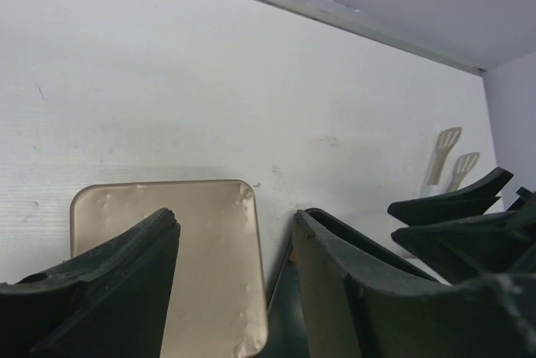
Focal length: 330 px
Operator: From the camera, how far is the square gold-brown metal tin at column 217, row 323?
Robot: About 32.3 cm from the camera.
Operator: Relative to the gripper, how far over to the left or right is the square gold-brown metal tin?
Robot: Estimate: 2.1 cm left.
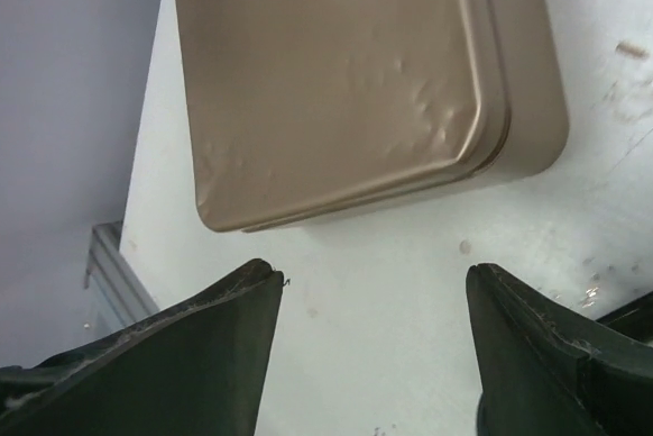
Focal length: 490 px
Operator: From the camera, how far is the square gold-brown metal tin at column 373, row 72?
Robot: About 18.1 cm from the camera.
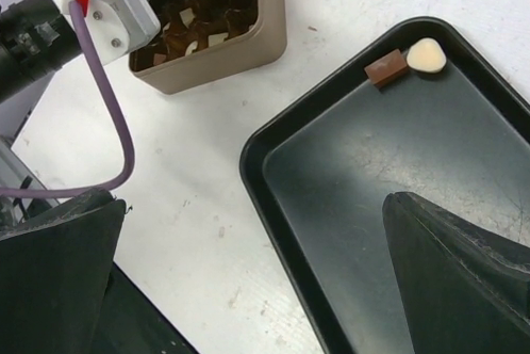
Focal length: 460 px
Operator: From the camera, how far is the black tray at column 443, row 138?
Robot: About 40.1 cm from the camera.
